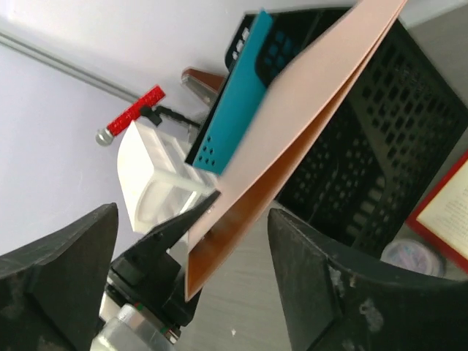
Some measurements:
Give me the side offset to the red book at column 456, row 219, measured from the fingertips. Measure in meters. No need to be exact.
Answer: 0.35 m right.
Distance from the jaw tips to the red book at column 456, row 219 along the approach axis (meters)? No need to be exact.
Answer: Approx. 0.14 m.
